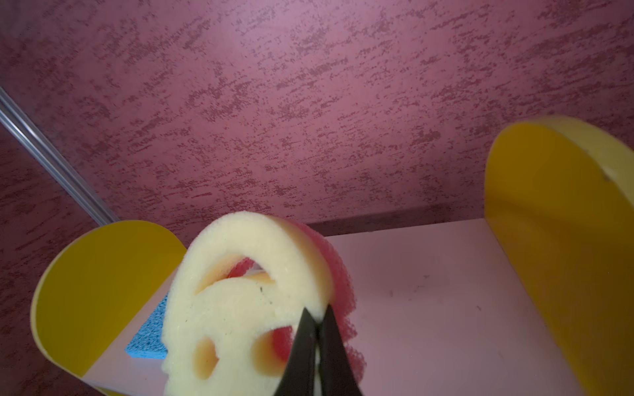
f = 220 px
[request] What is the depth value of the surface at (201, 163)?
A. 9.4 inches
B. 18.5 inches
[reply] B.
[request] How far back from the lens is the surface at (548, 35)?
A. 10.6 inches
B. 23.1 inches
[reply] A.
[request] Tell me the distance between the surface at (201, 163) and the surface at (106, 157).
A. 15.9 inches
B. 37.2 inches
C. 10.4 inches
D. 24.3 inches
[reply] C.
[request] Where along the depth axis is the surface at (96, 268), counting from the camera?
A. 12.4 inches
B. 19.4 inches
[reply] A.
[request] How far does the surface at (548, 35) sit from the surface at (357, 373)?
A. 16.1 inches
B. 9.3 inches
[reply] A.
